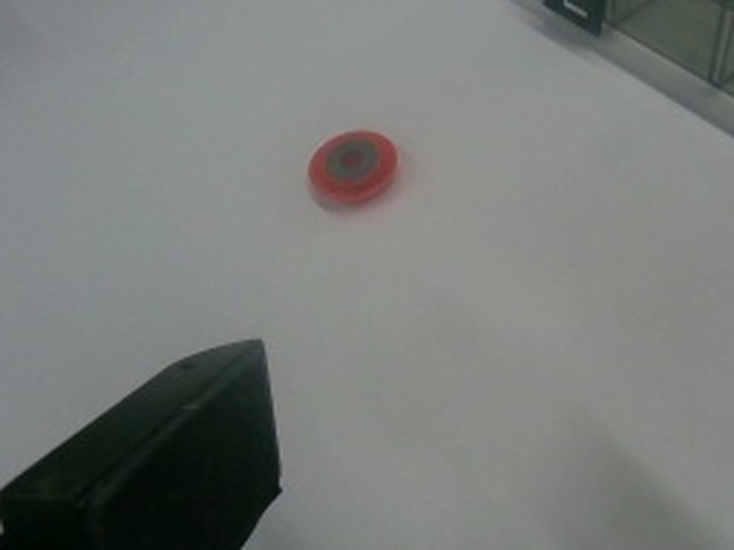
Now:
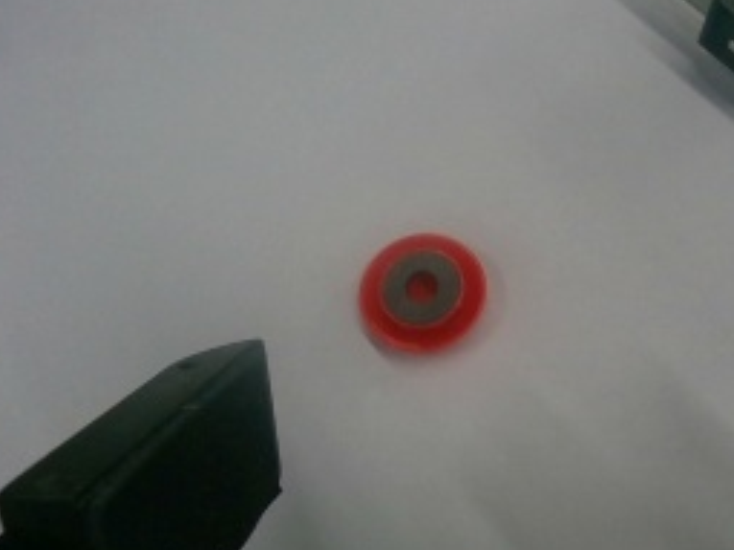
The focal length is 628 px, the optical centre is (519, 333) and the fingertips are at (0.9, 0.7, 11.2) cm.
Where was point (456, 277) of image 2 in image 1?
[376, 152]
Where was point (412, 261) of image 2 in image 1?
[345, 146]
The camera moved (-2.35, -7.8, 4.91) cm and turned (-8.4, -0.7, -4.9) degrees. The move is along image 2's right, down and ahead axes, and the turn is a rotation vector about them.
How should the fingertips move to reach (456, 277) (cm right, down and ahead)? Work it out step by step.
In image 1: (376, 152)
Lens distortion: small
Without the rotation = (376, 152) rotated by (8.4, 0.7, 4.9) degrees = (397, 36)
Parallax in y = 36 − 277 = -241 px
Pixels from centre = 36 − 333 = -297 px
Depth = (focal length × move down − pixels from centre × move ahead) / parallax = (628 × (-7.8) − (-297) × 4.91) / (-241) = (-4898.4 − (-1458.27)) / (-241) = -3440.13 / (-241) = 14.3 cm
Right of the camera = (x − centre x) × depth / focal length = (456 − 519) × 14.3 / 628 = -1.4 cm
Down from the camera = (y − centre y) × depth / focal length = (277 − 333) × 14.3 / 628 = -1.3 cm
From the fingertips = (right, down, depth) − fingertips = (-1.4, -1.3, 14.3) − (0.9, 0.7, 11.2) = (-2.3, -2.0, 3.1) cm
Would closing now pinch that exact spot? no
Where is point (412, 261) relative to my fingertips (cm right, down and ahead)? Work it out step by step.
In image 1: (345, 146)
Lens distortion: small
Without the rotation = (345, 146) rotated by (8.4, 0.7, 4.9) degrees = (365, 26)
Parallax in y = 26 − 261 = -235 px
Pixels from centre = 26 − 333 = -307 px
Depth = (focal length × move down − pixels from centre × move ahead) / parallax = (628 × (-7.8) − (-307) × 4.91) / (-235) = (-4898.4 − (-1507.37)) / (-235) = -3391.03 / (-235) = 14.4 cm
Right of the camera = (x − centre x) × depth / focal length = (412 − 519) × 14.4 / 628 = -2.5 cm
Down from the camera = (y − centre y) × depth / focal length = (261 − 333) × 14.4 / 628 = -1.7 cm
From the fingertips = (right, down, depth) − fingertips = (-2.5, -1.7, 14.4) − (0.9, 0.7, 11.2) = (-3.4, -2.4, 3.2) cm
Would closing now pinch that exact spot? no
